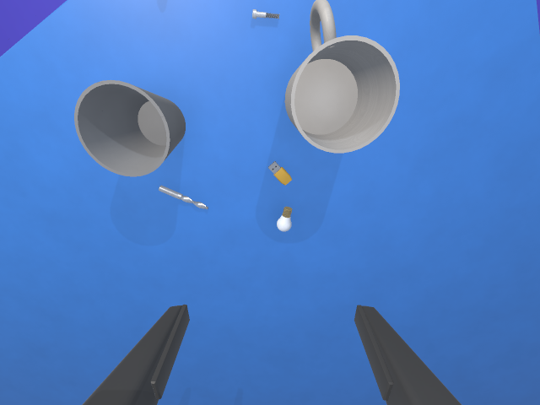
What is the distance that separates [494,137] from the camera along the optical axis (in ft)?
1.006

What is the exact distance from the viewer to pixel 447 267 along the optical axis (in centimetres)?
38.6

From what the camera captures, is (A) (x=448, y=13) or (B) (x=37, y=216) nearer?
(A) (x=448, y=13)

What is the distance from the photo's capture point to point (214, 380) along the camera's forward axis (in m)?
0.502

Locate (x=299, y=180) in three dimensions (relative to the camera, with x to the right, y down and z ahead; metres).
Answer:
(0.041, -0.030, 0.330)

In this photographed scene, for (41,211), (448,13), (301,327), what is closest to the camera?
(448,13)

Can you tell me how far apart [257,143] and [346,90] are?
0.121 m

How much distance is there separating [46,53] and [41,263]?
0.310m

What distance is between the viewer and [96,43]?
0.269 meters

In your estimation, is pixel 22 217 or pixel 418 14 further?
pixel 22 217

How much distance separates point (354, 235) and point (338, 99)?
19.3 centimetres

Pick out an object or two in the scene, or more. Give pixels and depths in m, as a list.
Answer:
- bolt (264, 14): 0.253 m
- bulb (284, 219): 0.335 m
- mug (342, 88): 0.282 m
- cup (127, 126): 0.282 m
- USB stick (280, 173): 0.319 m

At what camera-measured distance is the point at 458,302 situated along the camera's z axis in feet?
1.358

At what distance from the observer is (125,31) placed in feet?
0.869

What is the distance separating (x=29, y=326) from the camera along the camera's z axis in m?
0.443

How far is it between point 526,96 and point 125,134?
46.9 centimetres

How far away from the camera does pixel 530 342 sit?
0.452 meters

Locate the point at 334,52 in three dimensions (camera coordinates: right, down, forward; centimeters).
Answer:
(6.2, -14.3, 23.3)
